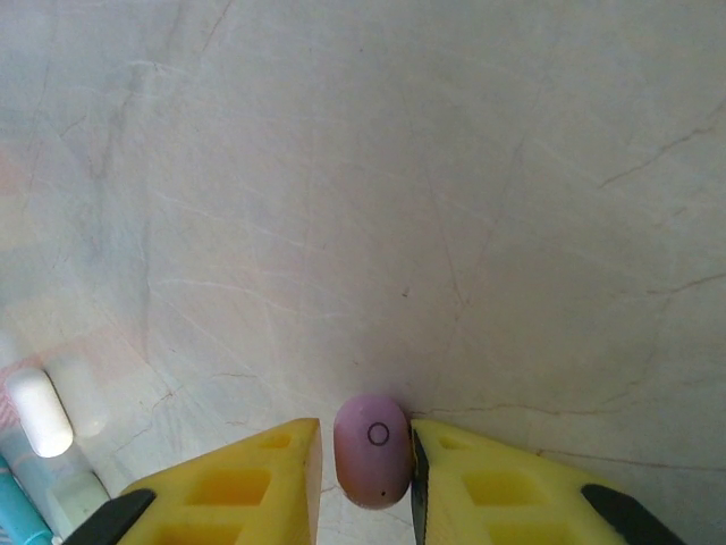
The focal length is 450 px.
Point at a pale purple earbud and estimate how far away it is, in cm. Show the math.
Position in the image: (373, 449)
Endpoints: (368, 394), (377, 509)
Size in pixels = √((377 - 368)² + (509 - 394)²) = 115 px
Actual size ≈ 2.2 cm
Depth = focal length · actual size / size in pixels = 450 · 2.2 / 115 = 8.6 cm
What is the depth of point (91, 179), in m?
0.155
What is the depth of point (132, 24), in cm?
11.1
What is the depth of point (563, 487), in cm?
6.3
